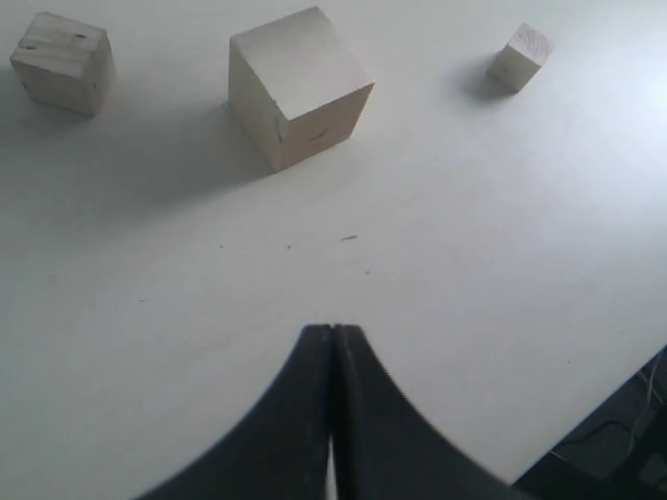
If you cropped inward from the left edge of this photo, which would be cut off first, the smallest cube near (x=522, y=57) or the large pale wooden cube near (x=299, y=88)?
=> The large pale wooden cube
To slide the large pale wooden cube near (x=299, y=88) horizontally in the image until it touches the smallest cube near (x=522, y=57), which way does the large pale wooden cube near (x=299, y=88) move, right or left?
=> Right
Which one is the better candidate to cover up the other by being placed over it, the smallest cube near (x=522, y=57) or the large pale wooden cube near (x=299, y=88)?
=> The large pale wooden cube
Claim one: the smallest cube near (x=522, y=57) is longer than the large pale wooden cube near (x=299, y=88). Claim two: the smallest cube near (x=522, y=57) is shorter than the large pale wooden cube near (x=299, y=88). Which one can be rejected, claim one or claim two?
=> Claim one
